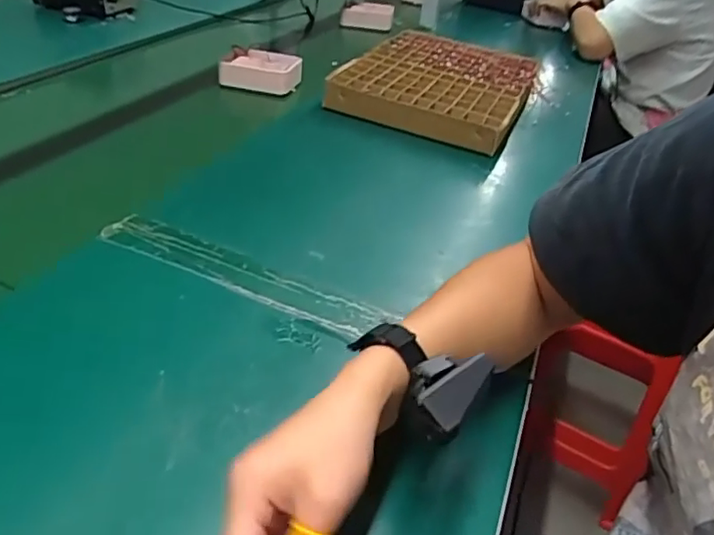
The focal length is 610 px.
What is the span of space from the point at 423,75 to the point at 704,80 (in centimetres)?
85.6

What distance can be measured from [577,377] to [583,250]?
119.6cm

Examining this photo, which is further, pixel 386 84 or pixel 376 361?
pixel 386 84

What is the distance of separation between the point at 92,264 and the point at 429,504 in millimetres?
375

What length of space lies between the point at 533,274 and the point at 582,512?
99.7 cm

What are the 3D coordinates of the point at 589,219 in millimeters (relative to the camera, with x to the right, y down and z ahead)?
(143, -29, 373)

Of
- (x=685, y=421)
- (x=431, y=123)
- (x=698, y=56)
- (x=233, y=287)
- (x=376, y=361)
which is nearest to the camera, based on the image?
(x=685, y=421)

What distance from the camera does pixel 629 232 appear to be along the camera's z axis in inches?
14.09

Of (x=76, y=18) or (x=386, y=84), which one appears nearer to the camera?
(x=386, y=84)

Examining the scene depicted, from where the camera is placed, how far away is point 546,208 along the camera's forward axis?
0.418 m

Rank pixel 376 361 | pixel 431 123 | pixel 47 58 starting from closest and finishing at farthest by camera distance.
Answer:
pixel 376 361
pixel 431 123
pixel 47 58

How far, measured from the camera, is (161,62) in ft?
4.037

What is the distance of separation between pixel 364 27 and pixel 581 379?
0.994m

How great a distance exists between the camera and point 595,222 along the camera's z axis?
0.369 meters

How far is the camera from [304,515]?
12.89 inches

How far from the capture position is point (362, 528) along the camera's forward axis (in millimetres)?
404

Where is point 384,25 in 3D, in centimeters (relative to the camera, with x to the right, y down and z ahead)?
(6.5, -57.2, 143.6)

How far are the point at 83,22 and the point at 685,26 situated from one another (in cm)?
129.5

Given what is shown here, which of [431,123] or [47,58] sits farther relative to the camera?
[47,58]

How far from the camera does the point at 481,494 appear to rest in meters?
0.443

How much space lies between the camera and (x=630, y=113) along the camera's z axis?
155.0cm

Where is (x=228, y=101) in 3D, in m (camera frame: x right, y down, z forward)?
(-0.209, -0.269, 0.985)

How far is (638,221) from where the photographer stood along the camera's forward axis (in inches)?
13.91
